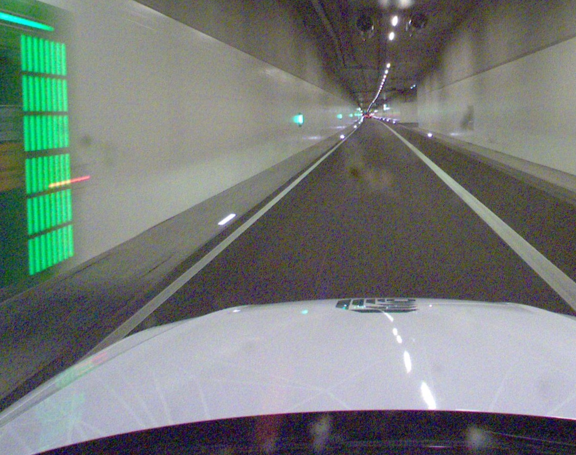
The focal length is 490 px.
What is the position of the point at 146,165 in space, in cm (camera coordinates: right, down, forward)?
(-185, -85, 695)

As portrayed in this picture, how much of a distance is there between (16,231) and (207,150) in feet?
15.5

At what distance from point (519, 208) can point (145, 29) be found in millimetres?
6022

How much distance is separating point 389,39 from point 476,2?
9.60 m

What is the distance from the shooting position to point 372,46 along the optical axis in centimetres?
2838

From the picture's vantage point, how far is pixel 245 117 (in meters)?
11.7

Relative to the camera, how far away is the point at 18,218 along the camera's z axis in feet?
15.9

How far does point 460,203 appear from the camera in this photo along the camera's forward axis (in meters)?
7.86

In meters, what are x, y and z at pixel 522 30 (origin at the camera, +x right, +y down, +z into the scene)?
(6.74, -5.43, 12.41)

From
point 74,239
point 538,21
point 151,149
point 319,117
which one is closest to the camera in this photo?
point 74,239

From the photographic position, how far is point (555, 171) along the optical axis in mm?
10387

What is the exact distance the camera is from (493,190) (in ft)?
28.8

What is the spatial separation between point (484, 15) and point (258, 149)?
35.1 feet

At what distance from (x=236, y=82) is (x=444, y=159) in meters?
7.17

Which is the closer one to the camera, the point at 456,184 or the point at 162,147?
the point at 162,147

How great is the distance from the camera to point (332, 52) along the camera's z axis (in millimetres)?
29684

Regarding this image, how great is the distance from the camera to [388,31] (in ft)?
82.5

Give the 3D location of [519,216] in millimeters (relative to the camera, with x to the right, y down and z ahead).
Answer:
(3295, -110, 6648)

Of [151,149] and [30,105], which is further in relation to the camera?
[151,149]

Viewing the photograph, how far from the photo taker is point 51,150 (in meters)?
5.05

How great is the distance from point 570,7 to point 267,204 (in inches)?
299

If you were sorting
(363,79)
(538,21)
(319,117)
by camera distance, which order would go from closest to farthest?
(538,21)
(319,117)
(363,79)

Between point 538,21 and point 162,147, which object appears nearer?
point 162,147
